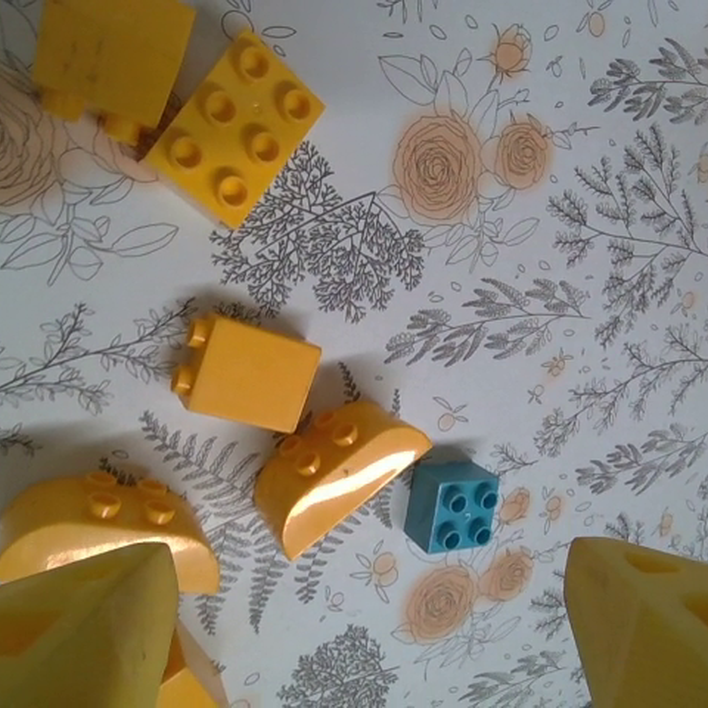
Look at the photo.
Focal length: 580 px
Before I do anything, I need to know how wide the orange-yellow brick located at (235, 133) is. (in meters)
The orange-yellow brick located at (235, 133): about 0.031 m.
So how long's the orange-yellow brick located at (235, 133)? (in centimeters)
I'd put the orange-yellow brick located at (235, 133) at 4.7 cm.
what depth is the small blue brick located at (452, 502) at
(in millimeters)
About 228 mm.
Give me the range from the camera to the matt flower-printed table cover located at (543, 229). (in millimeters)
Approximately 249 mm.
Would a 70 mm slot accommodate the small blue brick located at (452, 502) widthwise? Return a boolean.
true
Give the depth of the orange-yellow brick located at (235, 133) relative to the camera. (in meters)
About 0.165 m from the camera.
